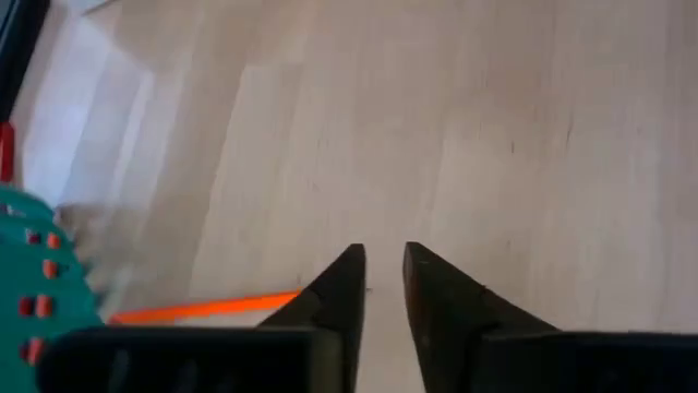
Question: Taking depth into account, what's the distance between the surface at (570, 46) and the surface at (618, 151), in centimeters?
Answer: ~5.9 centimeters

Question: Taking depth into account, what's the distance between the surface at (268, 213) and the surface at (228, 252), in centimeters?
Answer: ~3.5 centimeters

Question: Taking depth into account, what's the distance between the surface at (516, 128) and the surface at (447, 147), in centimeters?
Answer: ~3.5 centimeters

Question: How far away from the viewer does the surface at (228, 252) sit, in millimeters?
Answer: ~213 millimeters

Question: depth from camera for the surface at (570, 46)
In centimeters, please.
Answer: ~17.6 centimeters

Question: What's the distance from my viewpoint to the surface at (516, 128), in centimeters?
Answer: ~17.6 centimeters

